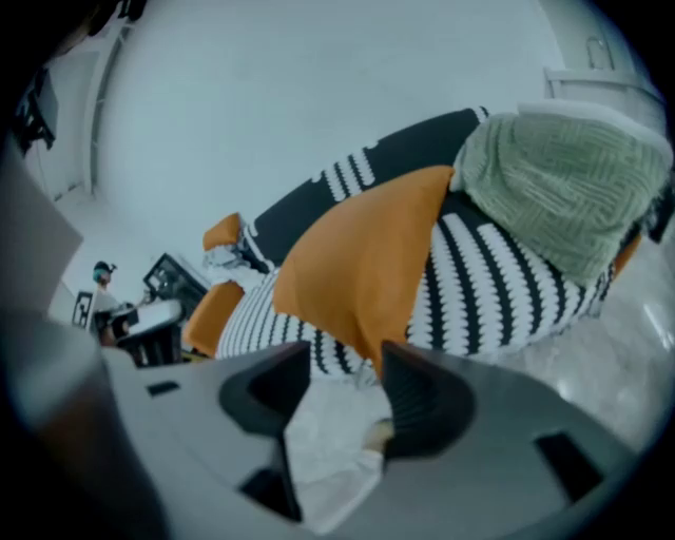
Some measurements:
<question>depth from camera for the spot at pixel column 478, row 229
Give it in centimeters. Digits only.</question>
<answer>31.8</answer>
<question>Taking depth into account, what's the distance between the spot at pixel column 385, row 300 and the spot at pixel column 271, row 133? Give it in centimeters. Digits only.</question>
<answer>81.1</answer>
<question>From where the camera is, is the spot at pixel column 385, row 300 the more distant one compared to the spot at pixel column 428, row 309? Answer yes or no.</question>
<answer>No.</answer>
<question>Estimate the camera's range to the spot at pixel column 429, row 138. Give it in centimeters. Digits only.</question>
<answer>45.1</answer>
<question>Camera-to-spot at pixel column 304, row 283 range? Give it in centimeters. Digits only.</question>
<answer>27.0</answer>
